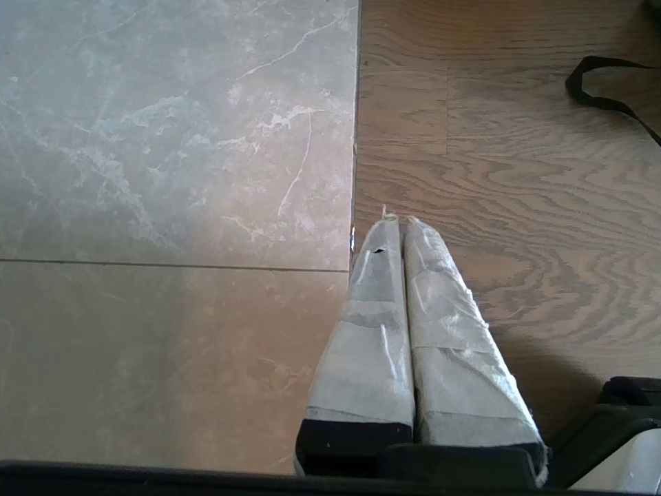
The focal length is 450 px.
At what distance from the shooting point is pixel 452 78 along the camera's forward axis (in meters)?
0.631

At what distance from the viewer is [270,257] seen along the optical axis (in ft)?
2.030

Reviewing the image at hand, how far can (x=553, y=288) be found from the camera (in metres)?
0.589

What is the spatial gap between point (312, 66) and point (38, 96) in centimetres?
40.4

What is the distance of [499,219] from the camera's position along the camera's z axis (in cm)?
60.5

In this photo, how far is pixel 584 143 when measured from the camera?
1.984 ft

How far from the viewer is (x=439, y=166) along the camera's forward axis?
2.033ft

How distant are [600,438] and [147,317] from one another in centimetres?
54.8

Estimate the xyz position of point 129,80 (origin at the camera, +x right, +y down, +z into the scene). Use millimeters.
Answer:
(-291, -243, 667)

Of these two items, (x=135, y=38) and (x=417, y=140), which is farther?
(x=135, y=38)

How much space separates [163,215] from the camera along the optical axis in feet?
2.088

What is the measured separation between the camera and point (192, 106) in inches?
25.82

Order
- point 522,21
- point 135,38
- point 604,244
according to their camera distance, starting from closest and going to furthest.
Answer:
1. point 604,244
2. point 522,21
3. point 135,38

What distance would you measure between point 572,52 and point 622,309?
0.373 meters

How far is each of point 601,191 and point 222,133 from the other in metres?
0.541

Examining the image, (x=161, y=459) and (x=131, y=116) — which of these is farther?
(x=131, y=116)

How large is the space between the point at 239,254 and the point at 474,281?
32.6 centimetres

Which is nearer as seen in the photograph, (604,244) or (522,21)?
(604,244)

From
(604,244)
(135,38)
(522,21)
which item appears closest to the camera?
(604,244)

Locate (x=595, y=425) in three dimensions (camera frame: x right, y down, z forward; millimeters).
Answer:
(236, 158, 375)

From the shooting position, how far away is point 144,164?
25.53 inches

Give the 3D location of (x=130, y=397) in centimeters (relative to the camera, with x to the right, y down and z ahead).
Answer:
(-26.7, 20.2, 60.8)

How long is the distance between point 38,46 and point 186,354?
1.669 ft
